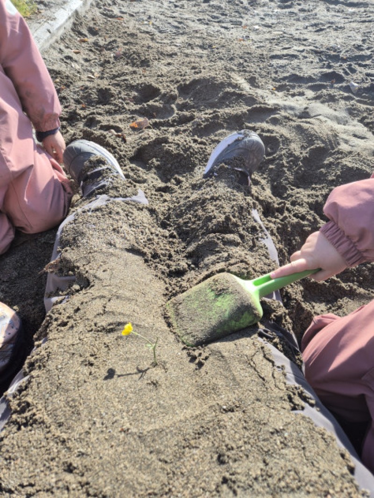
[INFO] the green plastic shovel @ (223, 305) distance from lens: 68.7 cm
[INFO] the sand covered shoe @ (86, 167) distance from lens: 94.3 cm
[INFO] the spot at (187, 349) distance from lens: 65.5 cm
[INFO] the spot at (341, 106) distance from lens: 128.1 cm
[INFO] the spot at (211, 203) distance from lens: 87.8 cm
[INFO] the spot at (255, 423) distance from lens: 55.4 cm
